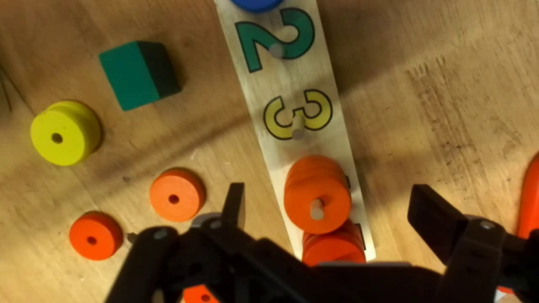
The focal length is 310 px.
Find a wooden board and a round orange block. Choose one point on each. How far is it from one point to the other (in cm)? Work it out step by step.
Wooden board: at (289, 87), depth ~ 17.9 cm
Round orange block: at (177, 190), depth ~ 20.8 cm
Difference in the image plane ~ 9.7 cm
Depth difference = 20.8 - 17.9 = 2.9 cm
Straight-line distance = sqrt(difference in the image plane**2 + depth difference**2) = sqrt(9.7**2 + 2.9**2) = 10.1 cm
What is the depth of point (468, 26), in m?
0.170
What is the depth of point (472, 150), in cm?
19.1
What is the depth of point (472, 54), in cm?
17.5
